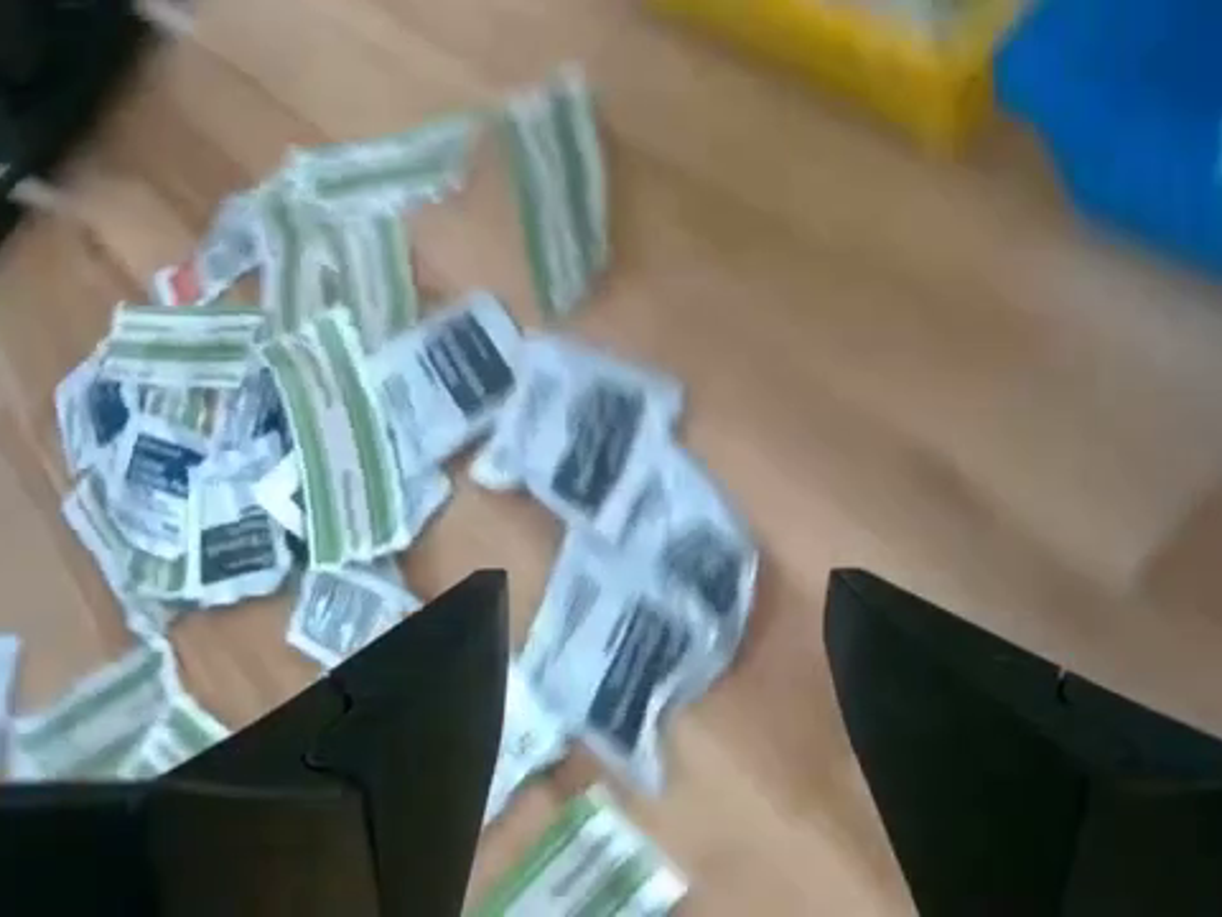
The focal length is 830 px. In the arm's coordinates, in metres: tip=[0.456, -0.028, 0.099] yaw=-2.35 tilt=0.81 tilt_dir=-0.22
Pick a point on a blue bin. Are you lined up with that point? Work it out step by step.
Blue bin: pixel (1085, 52)
Going straight down, the gripper lands at: (856, 648)
Error right in the image ≈ 0.063 m
Error up in the image ≈ 0.104 m
Image right, in the arm's axes = (cos(yaw), sin(yaw)) = (cos(-2.35), sin(-2.35)) = (-0.703, -0.711)
Image up, in the arm's axes = (-sin(yaw), cos(yaw)) = (0.711, -0.703)
Move = error right × image right + error up × image up = 0.063 × (-0.703, -0.711) + 0.104 × (0.711, -0.703) = (0.030, -0.118) m
Goal = tip + move = (0.456, -0.028) + (0.030, -0.118) = (0.486, -0.146) m
Distance to move = √(0.030² + (-0.118)²) = 0.122 m
Lined up (within 0.02 m)? 0.122 ≥ 0.02, so no
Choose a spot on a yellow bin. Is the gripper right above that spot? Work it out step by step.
Yellow bin: pixel (917, 75)
Going straight down, the gripper lands at: (856, 648)
Error right in the image ≈ 0.033 m
Error up in the image ≈ 0.112 m
Image right, in the arm's axes = (cos(yaw), sin(yaw)) = (cos(-2.35), sin(-2.35)) = (-0.703, -0.711)
Image up, in the arm's axes = (-sin(yaw), cos(yaw)) = (0.711, -0.703)
Move = error right × image right + error up × image up = 0.033 × (-0.703, -0.711) + 0.112 × (0.711, -0.703) = (0.056, -0.102) m
Goal = tip + move = (0.456, -0.028) + (0.056, -0.102) = (0.512, -0.130) m
Distance to move = √(0.056² + (-0.102)²) = 0.116 m
Lined up (within 0.02 m)? 0.116 ≥ 0.02, so no
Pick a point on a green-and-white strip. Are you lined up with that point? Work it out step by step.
Green-and-white strip: pixel (553, 143)
Going straight down, the gripper lands at: (856, 648)
Error right in the image ≈ -0.080 m
Error up in the image ≈ 0.162 m
Image right, in the arm's axes = (cos(yaw), sin(yaw)) = (cos(-2.35), sin(-2.35)) = (-0.703, -0.711)
Image up, in the arm's axes = (-sin(yaw), cos(yaw)) = (0.711, -0.703)
Move = error right × image right + error up × image up = -0.080 × (-0.703, -0.711) + 0.162 × (0.711, -0.703) = (0.171, -0.057) m
Goal = tip + move = (0.456, -0.028) + (0.171, -0.057) = (0.627, -0.085) m
Distance to move = √(0.171² + (-0.057)²) = 0.180 m
Lined up (within 0.02 m)? 0.180 ≥ 0.02, so no
